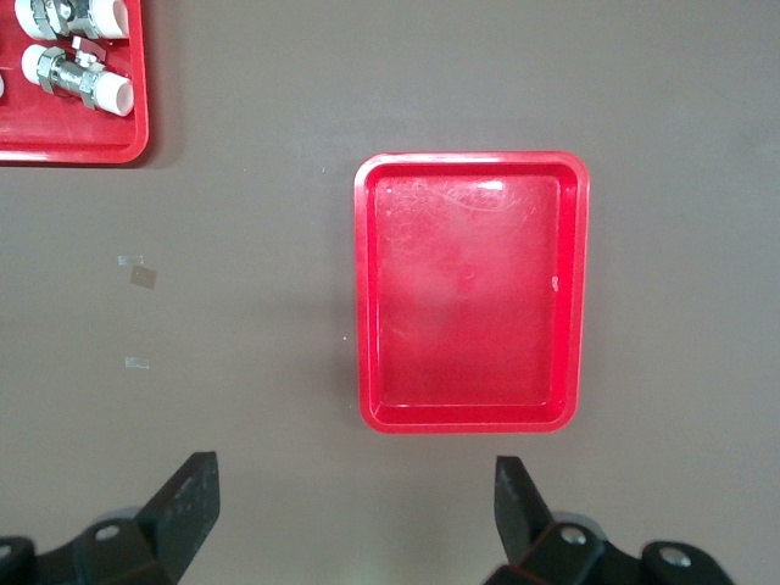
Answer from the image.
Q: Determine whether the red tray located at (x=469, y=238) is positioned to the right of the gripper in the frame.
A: Yes.
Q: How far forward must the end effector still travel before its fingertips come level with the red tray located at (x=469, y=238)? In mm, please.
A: 411 mm.
